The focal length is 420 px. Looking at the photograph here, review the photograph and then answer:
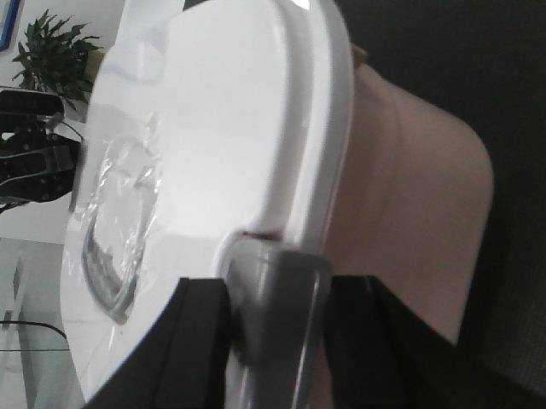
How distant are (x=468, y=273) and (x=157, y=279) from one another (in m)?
0.122

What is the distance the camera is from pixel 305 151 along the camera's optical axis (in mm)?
108

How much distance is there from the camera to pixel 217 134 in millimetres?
135

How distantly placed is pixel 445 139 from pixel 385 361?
106mm

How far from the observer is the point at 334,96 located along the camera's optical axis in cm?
10.7

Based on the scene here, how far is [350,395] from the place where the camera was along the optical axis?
0.068 meters

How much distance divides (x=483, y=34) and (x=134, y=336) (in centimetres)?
23.9

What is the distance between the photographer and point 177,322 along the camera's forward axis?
0.084m

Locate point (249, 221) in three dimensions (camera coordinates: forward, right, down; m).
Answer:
(0.111, -0.006, 0.008)

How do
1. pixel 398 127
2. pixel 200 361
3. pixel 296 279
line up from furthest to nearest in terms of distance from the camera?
pixel 398 127, pixel 296 279, pixel 200 361

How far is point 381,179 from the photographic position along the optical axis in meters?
0.133

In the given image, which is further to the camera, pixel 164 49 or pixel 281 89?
pixel 164 49

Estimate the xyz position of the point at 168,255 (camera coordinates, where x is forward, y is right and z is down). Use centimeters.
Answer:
(14.9, -3.7, 2.3)

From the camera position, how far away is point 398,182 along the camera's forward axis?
139 mm

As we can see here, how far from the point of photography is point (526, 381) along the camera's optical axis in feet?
0.546

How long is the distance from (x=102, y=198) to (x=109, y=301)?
0.172 ft
